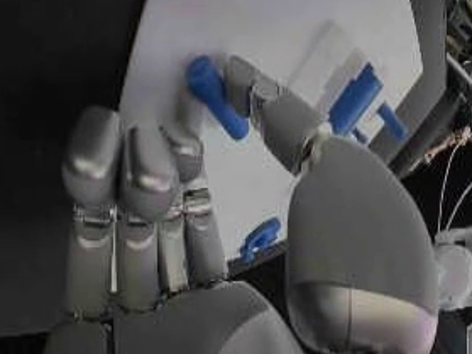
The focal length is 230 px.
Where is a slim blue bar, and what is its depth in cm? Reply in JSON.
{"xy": [202, 77], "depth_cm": 10.9}
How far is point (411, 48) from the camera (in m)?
0.21
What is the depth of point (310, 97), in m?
0.17
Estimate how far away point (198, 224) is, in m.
0.11
